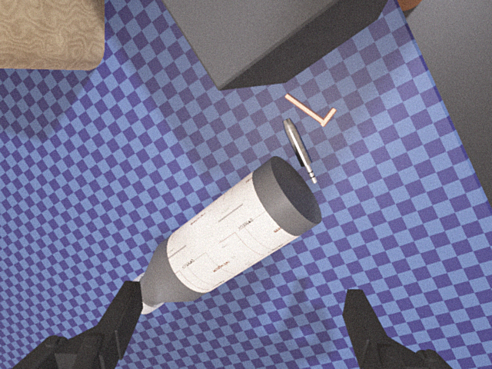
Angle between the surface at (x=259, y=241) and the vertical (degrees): 68
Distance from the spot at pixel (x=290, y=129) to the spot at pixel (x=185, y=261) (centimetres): 11.1
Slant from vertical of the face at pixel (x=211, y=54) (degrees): 90
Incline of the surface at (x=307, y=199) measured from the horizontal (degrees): 90
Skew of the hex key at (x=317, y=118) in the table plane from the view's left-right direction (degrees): 33
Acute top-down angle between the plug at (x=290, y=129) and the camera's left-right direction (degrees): 63
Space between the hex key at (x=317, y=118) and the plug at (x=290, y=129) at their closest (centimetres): 0.8
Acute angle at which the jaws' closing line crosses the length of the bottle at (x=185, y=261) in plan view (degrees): 43
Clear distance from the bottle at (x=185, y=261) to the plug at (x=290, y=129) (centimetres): 0.4
